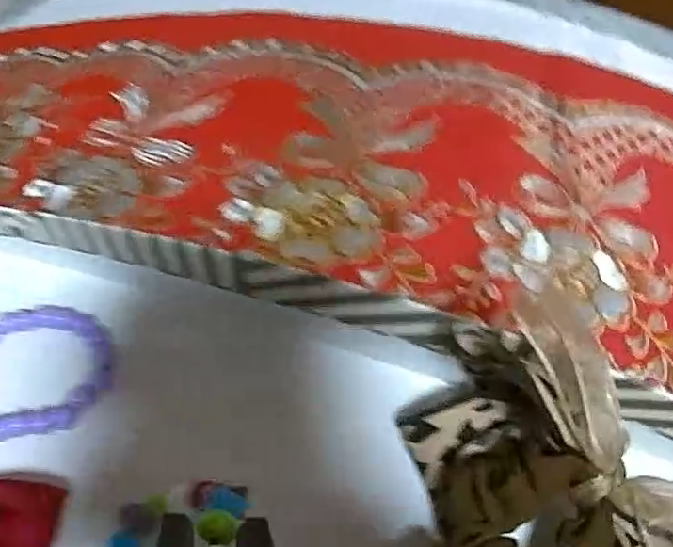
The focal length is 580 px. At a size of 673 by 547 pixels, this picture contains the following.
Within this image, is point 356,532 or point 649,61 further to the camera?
point 649,61

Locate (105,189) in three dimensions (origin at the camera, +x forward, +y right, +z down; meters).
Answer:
(0.257, -0.107, -0.043)

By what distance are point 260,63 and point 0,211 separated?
170 mm

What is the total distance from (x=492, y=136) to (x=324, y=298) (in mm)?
143

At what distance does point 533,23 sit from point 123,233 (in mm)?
297

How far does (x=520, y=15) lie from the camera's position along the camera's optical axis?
1.135ft

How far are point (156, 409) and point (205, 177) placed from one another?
115 millimetres

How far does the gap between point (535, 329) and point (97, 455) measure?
0.473 ft

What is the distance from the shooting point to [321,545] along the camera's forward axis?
0.159m

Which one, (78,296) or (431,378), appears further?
(78,296)

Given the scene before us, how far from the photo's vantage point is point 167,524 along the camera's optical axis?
0.105 meters

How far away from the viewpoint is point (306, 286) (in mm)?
179

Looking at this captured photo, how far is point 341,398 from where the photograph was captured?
0.615ft

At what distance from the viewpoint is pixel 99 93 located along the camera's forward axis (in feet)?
1.012

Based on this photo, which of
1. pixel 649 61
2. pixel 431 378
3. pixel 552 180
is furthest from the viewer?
pixel 649 61

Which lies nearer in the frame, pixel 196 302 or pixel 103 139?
pixel 196 302

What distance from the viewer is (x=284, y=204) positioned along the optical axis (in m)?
0.245

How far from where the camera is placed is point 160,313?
0.208 m

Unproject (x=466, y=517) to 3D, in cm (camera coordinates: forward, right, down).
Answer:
(14.7, 3.9, 6.5)

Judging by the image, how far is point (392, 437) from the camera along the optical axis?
0.589ft

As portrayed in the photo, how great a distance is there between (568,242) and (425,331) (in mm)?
98

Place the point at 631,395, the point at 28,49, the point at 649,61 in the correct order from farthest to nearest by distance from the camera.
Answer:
the point at 28,49 → the point at 649,61 → the point at 631,395

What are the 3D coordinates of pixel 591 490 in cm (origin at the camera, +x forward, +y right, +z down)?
(13.5, 7.1, 5.2)
